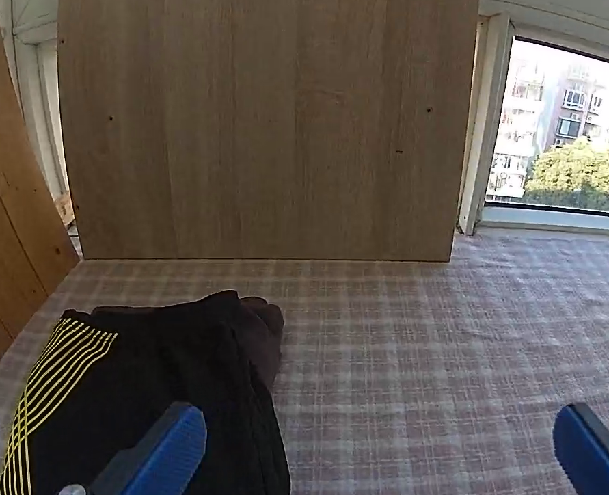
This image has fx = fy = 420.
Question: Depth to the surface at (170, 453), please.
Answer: about 91 millimetres

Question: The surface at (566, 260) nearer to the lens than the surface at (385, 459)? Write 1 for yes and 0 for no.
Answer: 0

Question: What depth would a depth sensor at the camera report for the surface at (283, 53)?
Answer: about 464 millimetres

